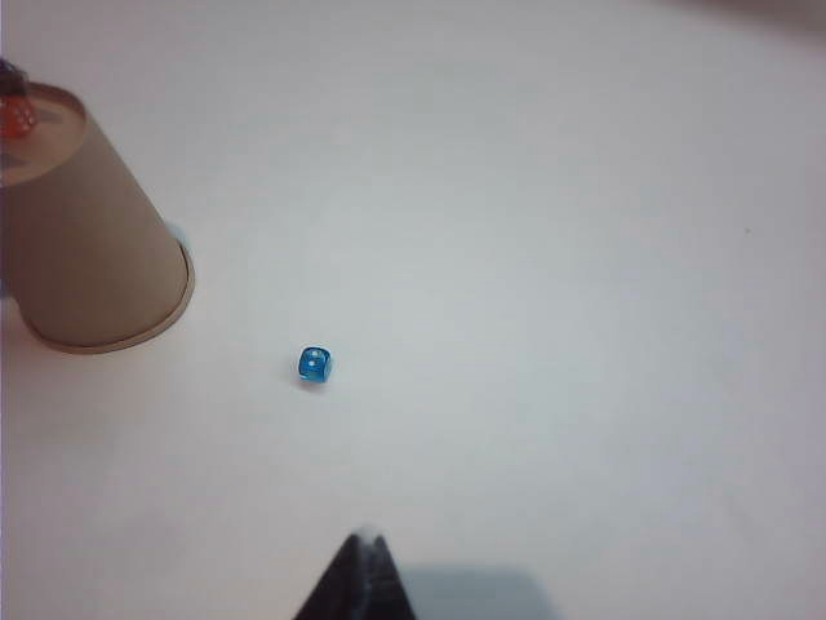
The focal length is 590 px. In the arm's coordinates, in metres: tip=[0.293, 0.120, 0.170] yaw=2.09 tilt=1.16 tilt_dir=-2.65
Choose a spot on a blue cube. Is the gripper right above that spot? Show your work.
Blue cube: pixel (314, 362)
Spot straight below the gripper: below the image
Gap right in the image ≈ -0.032 m
Gap up in the image ≈ 0.100 m
Image right, in the arm's axes = (cos(yaw), sin(yaw)) = (cos(2.09), sin(2.09)) = (-0.496, 0.868)
Image up, in the arm's axes = (-sin(yaw), cos(yaw)) = (-0.868, -0.496)
Move = gap right × image right + gap up × image up = -0.032 × (-0.496, 0.868) + 0.100 × (-0.868, -0.496) = (-0.071, -0.077) m
Goal = tip + move = (0.293, 0.120) + (-0.071, -0.077) = (0.222, 0.043) m
Distance to move = √((-0.071)² + (-0.077)²) = 0.105 m
Lined up (within 0.02 m)? 0.105 ≥ 0.02, so no
